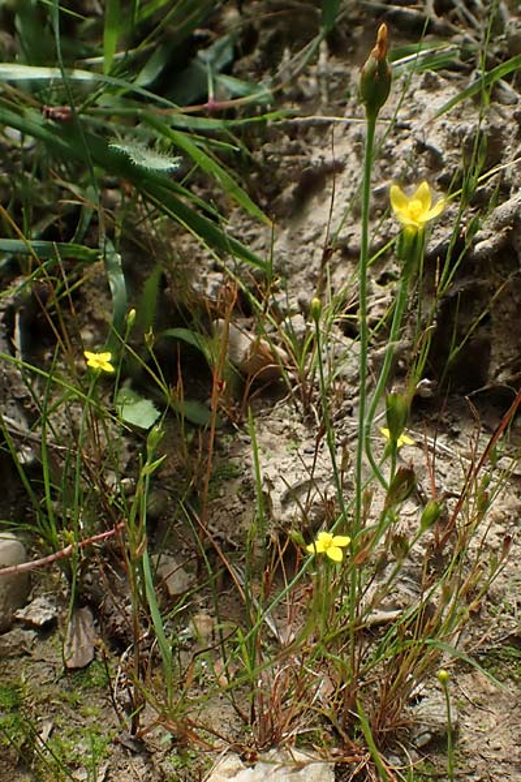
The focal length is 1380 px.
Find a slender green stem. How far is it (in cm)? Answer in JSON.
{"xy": [361, 385], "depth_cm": 14.2}
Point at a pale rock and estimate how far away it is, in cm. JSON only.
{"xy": [274, 768], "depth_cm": 16.0}
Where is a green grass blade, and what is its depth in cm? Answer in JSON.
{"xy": [210, 168], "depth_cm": 20.4}
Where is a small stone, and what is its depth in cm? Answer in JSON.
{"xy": [80, 639], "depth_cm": 17.6}
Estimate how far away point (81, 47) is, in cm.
21.9
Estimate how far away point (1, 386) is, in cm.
19.5
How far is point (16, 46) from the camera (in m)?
0.22
